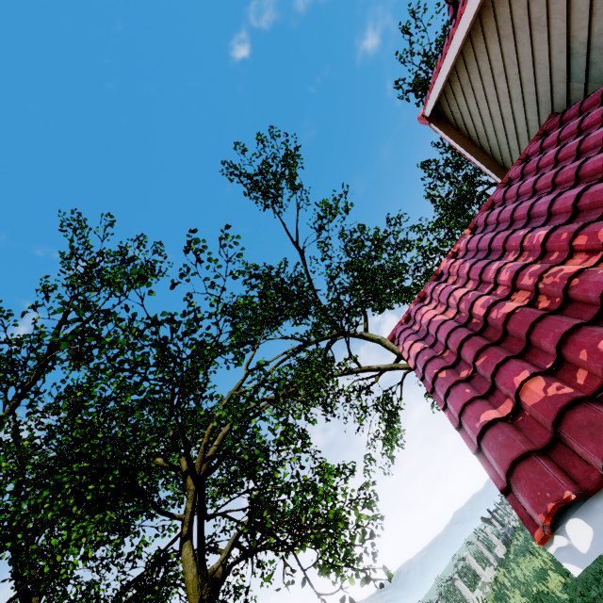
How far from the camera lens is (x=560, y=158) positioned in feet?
15.0

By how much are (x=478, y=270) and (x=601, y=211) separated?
5.37ft

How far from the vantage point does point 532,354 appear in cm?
300

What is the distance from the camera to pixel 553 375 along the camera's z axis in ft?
8.75

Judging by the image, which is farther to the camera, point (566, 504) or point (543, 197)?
point (543, 197)

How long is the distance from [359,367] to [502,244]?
66.6 ft

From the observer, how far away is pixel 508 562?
65.5 feet

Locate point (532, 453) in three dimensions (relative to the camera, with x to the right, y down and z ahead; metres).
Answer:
(1.83, 1.20, 2.38)

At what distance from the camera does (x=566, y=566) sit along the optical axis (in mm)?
1966

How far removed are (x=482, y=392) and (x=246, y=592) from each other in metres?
16.7

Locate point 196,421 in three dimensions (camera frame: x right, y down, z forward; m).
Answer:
(-4.90, 5.61, 14.07)

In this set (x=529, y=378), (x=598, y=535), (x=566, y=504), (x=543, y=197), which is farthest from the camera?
(x=543, y=197)

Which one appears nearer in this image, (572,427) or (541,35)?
(572,427)

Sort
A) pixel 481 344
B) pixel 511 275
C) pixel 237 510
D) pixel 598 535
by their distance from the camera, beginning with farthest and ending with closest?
pixel 237 510 → pixel 511 275 → pixel 481 344 → pixel 598 535

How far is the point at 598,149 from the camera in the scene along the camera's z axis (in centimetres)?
391

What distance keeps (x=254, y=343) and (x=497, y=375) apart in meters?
4.60

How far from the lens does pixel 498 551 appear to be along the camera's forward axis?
23438 mm

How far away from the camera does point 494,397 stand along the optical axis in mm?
3135

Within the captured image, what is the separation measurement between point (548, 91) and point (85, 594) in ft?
63.6

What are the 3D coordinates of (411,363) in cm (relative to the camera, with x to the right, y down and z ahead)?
(188, 106, 518)

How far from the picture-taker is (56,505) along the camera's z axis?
259 inches

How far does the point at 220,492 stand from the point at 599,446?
14395 mm

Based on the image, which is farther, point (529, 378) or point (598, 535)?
point (529, 378)
